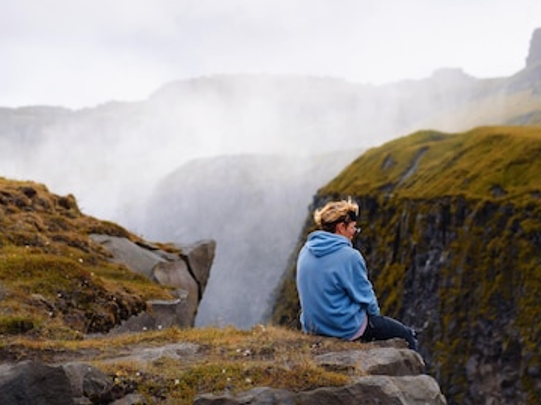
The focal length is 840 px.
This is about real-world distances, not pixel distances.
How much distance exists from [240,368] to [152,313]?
53.4ft

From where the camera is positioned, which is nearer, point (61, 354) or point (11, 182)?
point (61, 354)

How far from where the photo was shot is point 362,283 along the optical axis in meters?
19.0

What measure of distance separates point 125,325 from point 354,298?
543 inches

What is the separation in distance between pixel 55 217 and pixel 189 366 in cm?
2528

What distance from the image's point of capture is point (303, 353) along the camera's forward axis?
1798cm

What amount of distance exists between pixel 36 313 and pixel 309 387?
13911 mm

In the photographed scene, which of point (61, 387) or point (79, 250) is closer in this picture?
point (61, 387)

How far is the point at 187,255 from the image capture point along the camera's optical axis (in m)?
43.7

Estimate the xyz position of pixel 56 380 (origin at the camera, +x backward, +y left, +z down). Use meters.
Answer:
(-15.47, 3.77, 3.14)

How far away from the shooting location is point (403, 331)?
19.4m

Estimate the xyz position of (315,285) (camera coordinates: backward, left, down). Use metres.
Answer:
(-19.02, -1.02, 1.86)

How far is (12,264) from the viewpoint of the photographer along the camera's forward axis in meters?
30.9

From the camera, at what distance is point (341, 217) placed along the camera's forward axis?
62.8 feet

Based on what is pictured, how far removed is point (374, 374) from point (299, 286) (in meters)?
3.49

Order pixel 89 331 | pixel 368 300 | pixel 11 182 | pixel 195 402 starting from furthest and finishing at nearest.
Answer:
pixel 11 182, pixel 89 331, pixel 368 300, pixel 195 402

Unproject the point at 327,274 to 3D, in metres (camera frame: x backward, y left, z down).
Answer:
(-18.75, -1.27, 1.61)

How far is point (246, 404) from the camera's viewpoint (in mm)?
14703

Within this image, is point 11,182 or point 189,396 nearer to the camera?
point 189,396

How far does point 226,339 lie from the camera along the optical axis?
20808 mm

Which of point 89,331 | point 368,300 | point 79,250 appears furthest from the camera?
point 79,250

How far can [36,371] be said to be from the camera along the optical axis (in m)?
15.5

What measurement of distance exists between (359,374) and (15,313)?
13237 mm
